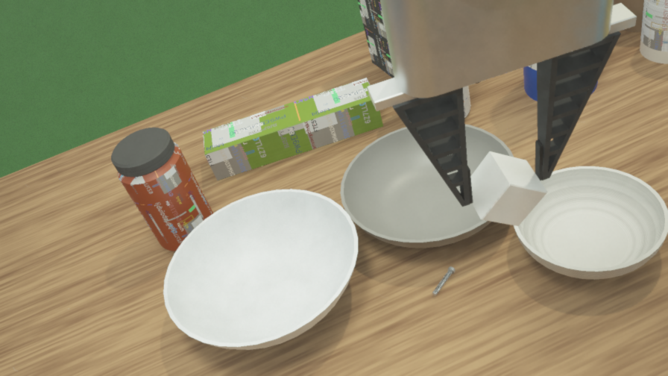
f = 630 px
Input: How far does point (539,132) sit from the bowl at (411,191)?
Output: approximately 0.279 m
Input: Camera-to-bolt at (444,279) range?
Output: approximately 0.528 m
Input: The box at (291,129) is how far from the camera?
Output: approximately 0.688 m
